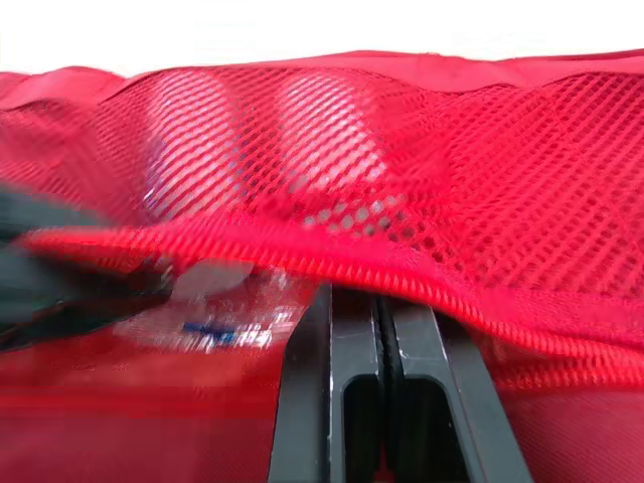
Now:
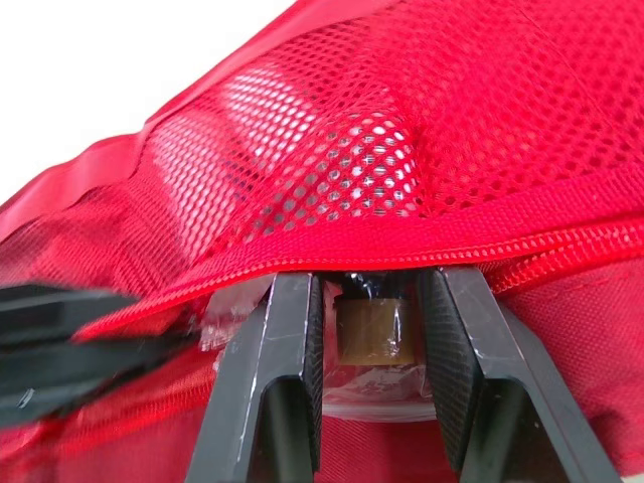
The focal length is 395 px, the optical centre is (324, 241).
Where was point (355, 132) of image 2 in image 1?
moved
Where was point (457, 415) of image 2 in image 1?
on the gripper
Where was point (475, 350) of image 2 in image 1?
on the gripper
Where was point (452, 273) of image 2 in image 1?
moved
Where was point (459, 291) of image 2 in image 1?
moved
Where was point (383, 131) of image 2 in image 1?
moved
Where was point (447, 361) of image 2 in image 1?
on the gripper
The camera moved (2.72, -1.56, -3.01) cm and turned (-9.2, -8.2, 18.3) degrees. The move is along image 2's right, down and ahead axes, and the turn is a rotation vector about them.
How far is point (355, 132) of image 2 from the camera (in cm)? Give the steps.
Same point in image 1: it moved, so can't triangulate
Estimated depth ≈ 10.3 cm
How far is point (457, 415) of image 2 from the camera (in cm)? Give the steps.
Same point in image 1: it moves with the camera, so can't triangulate
Estimated depth ≈ 6.7 cm
